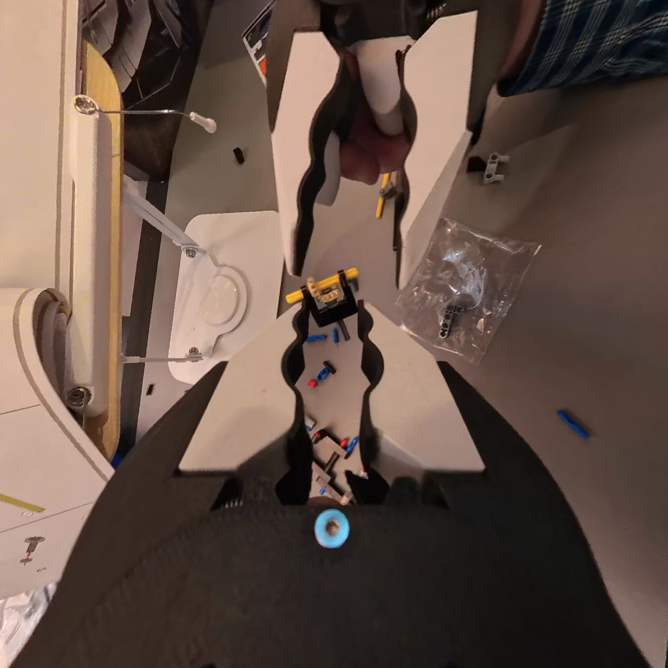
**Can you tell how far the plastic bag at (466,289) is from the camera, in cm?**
Roughly 25.4 cm.

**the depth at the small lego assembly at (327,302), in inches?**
Roughly 5.8 in.

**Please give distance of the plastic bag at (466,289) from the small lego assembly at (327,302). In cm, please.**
Roughly 16.6 cm.

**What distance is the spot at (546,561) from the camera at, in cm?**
Roughly 4.8 cm.

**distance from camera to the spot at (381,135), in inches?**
Roughly 6.5 in.

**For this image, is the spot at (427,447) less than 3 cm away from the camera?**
Nope.

